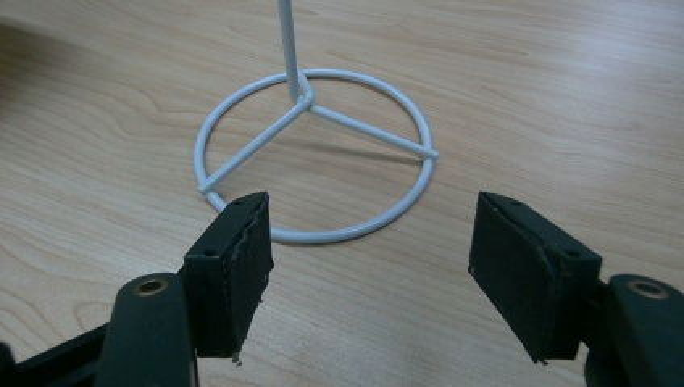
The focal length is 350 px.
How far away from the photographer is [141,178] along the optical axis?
0.189m

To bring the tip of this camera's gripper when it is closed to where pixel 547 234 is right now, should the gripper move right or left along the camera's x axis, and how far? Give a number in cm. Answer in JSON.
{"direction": "right", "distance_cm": 3.5}

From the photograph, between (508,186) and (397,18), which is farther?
(397,18)

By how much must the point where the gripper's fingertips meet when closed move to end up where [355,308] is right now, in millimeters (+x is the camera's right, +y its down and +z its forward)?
(-3, 42, 34)

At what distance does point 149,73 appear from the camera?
9.84 inches

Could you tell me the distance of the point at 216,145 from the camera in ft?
0.668

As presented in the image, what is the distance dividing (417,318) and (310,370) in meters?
0.047

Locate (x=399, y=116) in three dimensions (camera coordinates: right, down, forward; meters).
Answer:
(0.036, -0.048, 0.220)

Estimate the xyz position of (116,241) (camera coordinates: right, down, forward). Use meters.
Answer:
(-0.106, 0.023, 0.165)

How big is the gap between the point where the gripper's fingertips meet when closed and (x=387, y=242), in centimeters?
5.7

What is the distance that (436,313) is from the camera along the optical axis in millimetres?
145

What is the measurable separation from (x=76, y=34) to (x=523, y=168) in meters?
0.349

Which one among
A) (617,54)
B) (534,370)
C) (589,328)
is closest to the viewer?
(589,328)

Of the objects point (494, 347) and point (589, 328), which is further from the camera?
point (494, 347)

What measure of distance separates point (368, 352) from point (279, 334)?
0.036 m

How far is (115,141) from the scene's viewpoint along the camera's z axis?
20.6cm

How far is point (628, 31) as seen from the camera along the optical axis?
0.951ft

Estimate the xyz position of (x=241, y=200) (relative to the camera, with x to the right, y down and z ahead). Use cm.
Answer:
(-2.7, 0.2, 9.5)

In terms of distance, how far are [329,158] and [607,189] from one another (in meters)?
0.150

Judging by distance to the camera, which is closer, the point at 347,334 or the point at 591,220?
the point at 347,334

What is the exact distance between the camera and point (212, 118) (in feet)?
0.699

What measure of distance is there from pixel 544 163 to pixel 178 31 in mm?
289

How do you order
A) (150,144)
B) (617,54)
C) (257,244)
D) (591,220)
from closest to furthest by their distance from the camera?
(257,244) → (591,220) → (150,144) → (617,54)

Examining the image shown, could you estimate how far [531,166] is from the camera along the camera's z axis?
0.643 feet

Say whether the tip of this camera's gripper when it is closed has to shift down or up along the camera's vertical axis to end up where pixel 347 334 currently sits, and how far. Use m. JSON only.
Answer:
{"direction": "down", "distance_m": 0.050}

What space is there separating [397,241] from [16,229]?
18.3cm

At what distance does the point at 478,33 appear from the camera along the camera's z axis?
28.7cm
